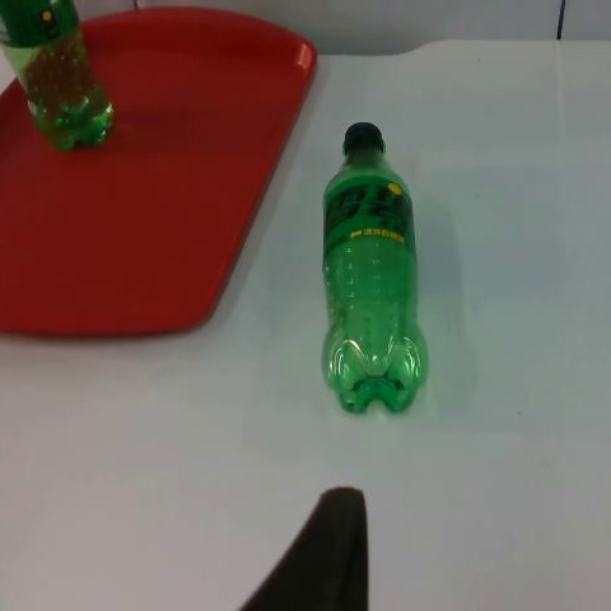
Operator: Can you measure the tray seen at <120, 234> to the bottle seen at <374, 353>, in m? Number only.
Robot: 0.242
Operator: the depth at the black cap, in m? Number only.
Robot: 0.574
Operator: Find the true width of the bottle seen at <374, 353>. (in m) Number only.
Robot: 0.058
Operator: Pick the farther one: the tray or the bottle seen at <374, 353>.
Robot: tray
